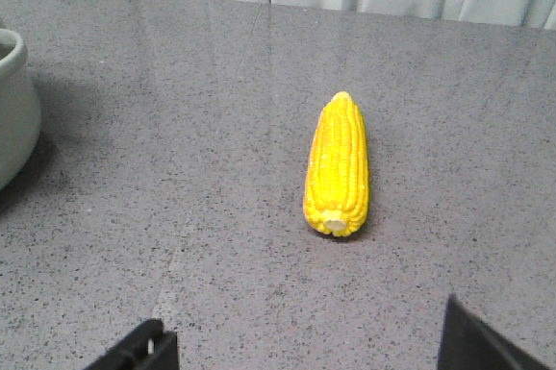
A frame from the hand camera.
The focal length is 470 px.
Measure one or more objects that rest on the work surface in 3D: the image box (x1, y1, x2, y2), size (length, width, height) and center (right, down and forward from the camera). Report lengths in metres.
1. yellow corn cob: [304, 91, 369, 236]; [0.159, 0.048, 0.046]; [0.051, -0.020, 0.415] m

